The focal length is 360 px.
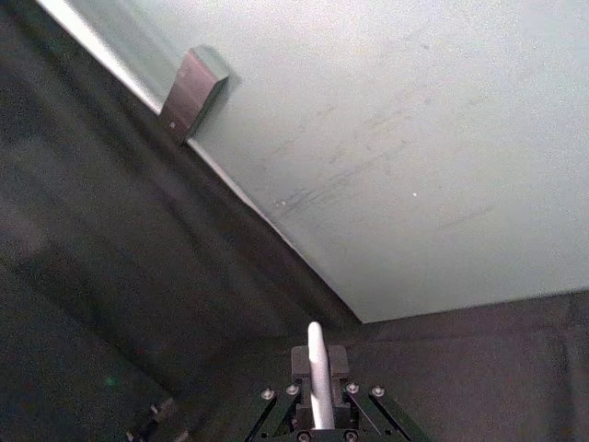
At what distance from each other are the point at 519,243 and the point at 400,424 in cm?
69.5

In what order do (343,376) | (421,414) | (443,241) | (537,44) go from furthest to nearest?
1. (443,241)
2. (537,44)
3. (421,414)
4. (343,376)

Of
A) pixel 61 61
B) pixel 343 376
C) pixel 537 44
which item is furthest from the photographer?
pixel 61 61

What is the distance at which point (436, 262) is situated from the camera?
0.821 m

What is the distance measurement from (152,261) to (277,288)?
1.131 ft

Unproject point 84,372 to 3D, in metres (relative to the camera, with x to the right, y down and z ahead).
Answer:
(-0.469, 0.338, 0.802)

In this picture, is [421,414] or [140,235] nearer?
[421,414]

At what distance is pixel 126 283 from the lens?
87.8cm

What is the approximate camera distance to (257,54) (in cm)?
70.0

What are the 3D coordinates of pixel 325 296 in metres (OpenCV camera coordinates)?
(0.092, 0.224, 1.073)

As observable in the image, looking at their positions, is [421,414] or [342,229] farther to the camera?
[342,229]

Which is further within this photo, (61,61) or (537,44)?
(61,61)

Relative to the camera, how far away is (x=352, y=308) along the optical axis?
3.666 ft

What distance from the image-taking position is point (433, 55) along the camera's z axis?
54.5cm

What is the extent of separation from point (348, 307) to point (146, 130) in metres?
0.747

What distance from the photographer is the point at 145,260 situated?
2.961ft

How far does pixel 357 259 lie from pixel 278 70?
1.658ft

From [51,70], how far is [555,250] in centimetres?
113.1

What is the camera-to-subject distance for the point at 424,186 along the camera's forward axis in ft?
2.312

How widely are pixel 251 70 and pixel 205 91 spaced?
125 mm

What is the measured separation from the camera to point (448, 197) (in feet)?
2.274

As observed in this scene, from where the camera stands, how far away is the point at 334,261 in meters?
1.009

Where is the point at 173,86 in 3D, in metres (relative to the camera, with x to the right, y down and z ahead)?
(-0.276, -0.310, 0.825)
